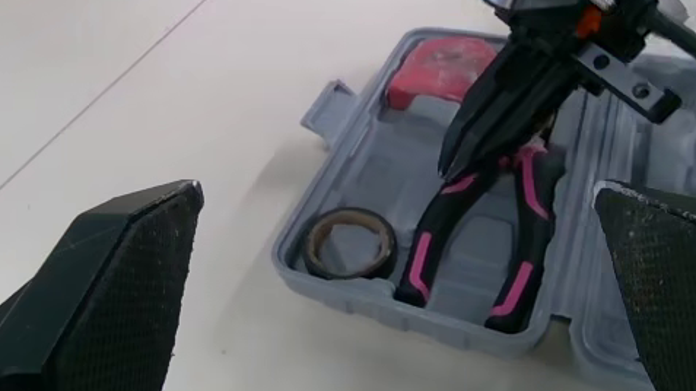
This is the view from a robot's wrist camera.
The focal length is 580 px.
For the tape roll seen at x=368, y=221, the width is 1.7 inches.
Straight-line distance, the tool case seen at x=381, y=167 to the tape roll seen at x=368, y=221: 1.5 inches.
